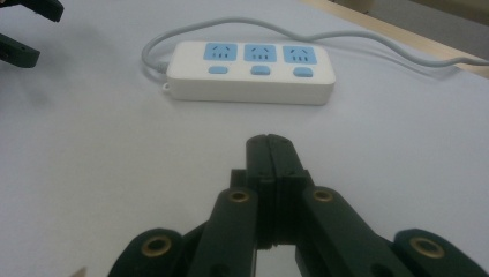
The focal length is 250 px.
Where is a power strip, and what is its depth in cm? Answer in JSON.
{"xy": [219, 72], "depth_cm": 24.7}
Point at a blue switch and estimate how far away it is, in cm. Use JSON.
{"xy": [258, 69], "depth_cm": 24.6}
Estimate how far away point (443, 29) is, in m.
1.864
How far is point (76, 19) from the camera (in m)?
0.369
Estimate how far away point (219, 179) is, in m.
0.202
